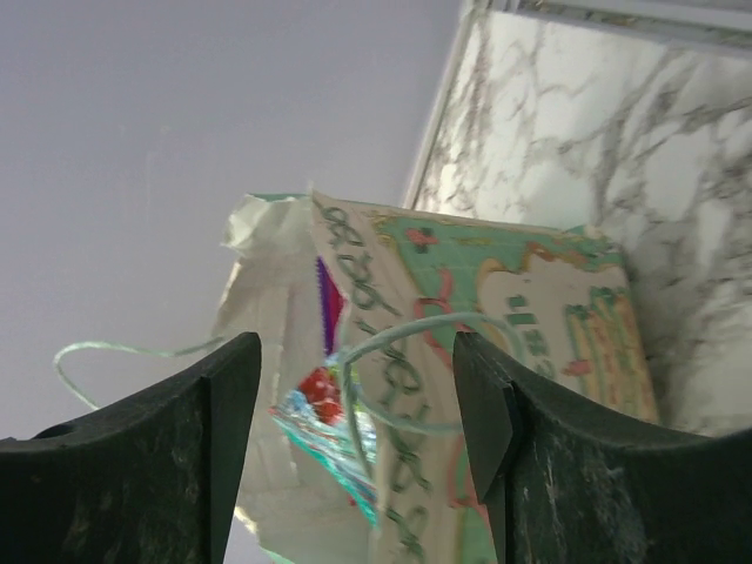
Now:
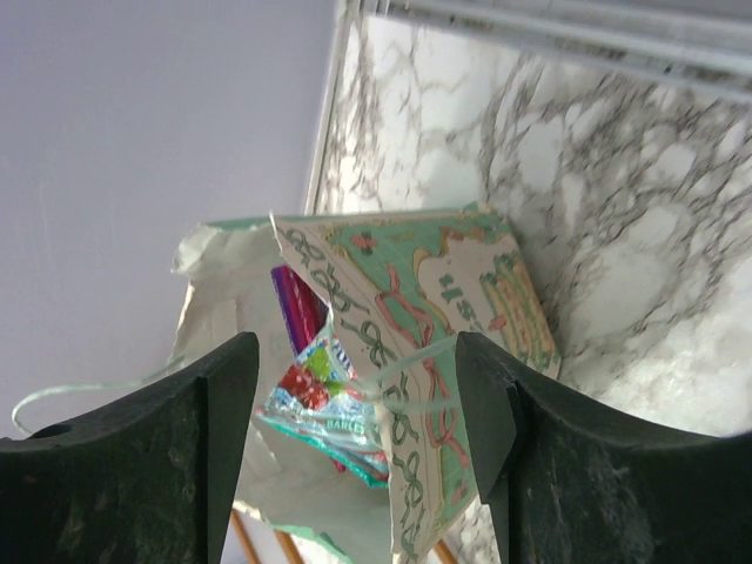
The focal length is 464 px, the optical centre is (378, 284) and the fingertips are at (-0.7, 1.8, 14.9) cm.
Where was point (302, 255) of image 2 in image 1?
[334, 236]
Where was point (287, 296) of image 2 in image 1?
[329, 289]
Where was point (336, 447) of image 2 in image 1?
[347, 474]
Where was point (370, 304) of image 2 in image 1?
[403, 308]
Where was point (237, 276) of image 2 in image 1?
[293, 263]
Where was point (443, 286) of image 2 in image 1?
[511, 307]
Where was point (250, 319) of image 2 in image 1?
[301, 312]
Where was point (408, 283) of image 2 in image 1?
[463, 294]
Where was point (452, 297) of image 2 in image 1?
[520, 323]
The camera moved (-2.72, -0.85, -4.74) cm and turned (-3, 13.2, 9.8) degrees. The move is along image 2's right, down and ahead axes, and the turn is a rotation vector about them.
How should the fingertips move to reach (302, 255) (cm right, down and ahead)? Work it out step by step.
Same point in image 1: (334, 236)
Lens distortion: small
Without the rotation = (334, 236) rotated by (3, -13.2, -9.8) degrees = (211, 226)
Parallax in x = 211 - 302 = -91 px
Pixels from centre = 211 - 378 = -167 px
Depth = (focal length · move right - pixels from centre · move ahead) / parallax = (464 · (-2.72) - (-167) · (-4.74)) / (-91) = (-1262.08 - 791.58) / (-91) = -2053.66 / (-91) = 22.6 cm
Right of the camera = (x - centre x) · depth / focal length = (302 - 378) · 22.6 / 464 = -3.7 cm
Down from the camera = (y - centre y) · depth / focal length = (255 - 284) · 22.6 / 464 = -1.4 cm
Offset = (right, down, depth) - fingertips = (-3.7, -1.4, 22.6) - (-0.7, 1.8, 14.9) = (-3.0, -3.2, 7.7) cm
Between the fingers? no
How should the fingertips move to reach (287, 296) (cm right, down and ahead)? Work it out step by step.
Same point in image 1: (329, 289)
Lens distortion: small
Without the rotation = (329, 289) rotated by (3, -13.2, -9.8) degrees = (216, 283)
Parallax in x = 216 - 287 = -71 px
Pixels from centre = 216 - 378 = -162 px
Depth = (focal length · move right - pixels from centre · move ahead) / parallax = (464 · (-2.72) - (-162) · (-4.74)) / (-71) = (-1262.08 - 767.88) / (-71) = -2029.96 / (-71) = 28.6 cm
Right of the camera = (x - centre x) · depth / focal length = (287 - 378) · 28.6 / 464 = -5.6 cm
Down from the camera = (y - centre y) · depth / focal length = (296 - 284) · 28.6 / 464 = 0.7 cm
Offset = (right, down, depth) - fingertips = (-5.6, 0.7, 28.6) - (-0.7, 1.8, 14.9) = (-4.9, -1.1, 13.7) cm
Between the fingers? no
